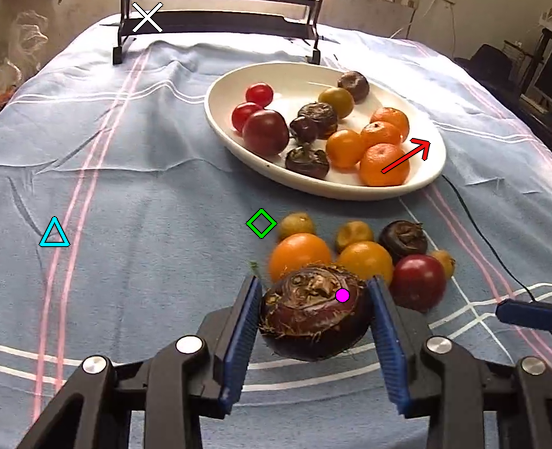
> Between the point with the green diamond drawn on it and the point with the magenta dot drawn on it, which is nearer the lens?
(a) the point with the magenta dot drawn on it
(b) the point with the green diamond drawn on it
(a) the point with the magenta dot drawn on it
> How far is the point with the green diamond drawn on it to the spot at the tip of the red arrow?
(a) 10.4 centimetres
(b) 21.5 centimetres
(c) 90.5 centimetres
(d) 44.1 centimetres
(b) 21.5 centimetres
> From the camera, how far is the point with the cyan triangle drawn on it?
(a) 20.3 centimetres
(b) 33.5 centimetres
(a) 20.3 centimetres
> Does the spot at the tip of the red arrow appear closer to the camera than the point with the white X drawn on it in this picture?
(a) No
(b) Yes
(b) Yes
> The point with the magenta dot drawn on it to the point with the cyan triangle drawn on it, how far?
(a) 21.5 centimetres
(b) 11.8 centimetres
(a) 21.5 centimetres
